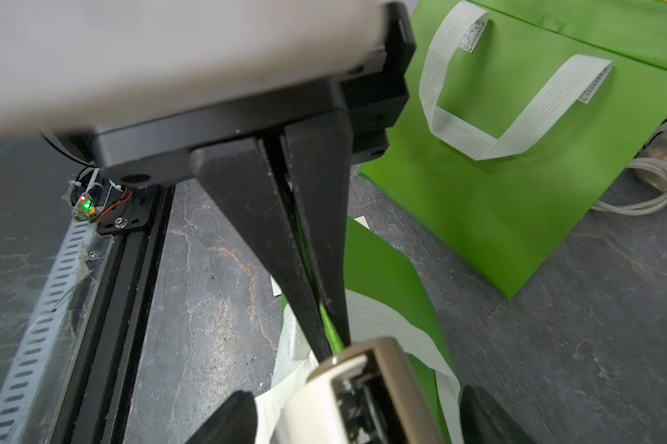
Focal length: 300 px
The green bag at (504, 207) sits 25.0 centimeters from the gripper's fingertips.
